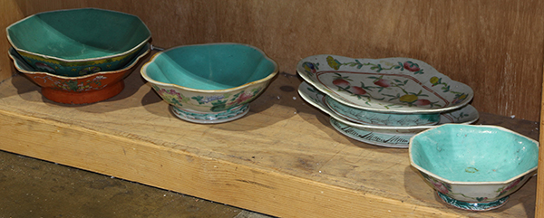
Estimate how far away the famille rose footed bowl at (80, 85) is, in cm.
119.9
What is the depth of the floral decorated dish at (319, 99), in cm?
106.9
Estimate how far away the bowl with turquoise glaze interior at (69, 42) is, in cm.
135.9
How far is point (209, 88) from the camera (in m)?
1.216
